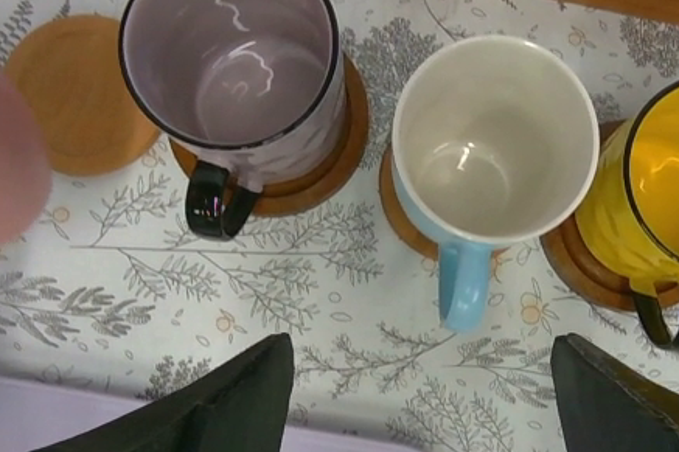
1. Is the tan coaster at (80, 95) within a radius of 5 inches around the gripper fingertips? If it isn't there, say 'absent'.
no
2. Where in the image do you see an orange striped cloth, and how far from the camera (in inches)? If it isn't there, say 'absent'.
absent
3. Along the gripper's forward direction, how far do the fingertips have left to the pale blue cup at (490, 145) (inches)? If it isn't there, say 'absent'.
7.2 inches
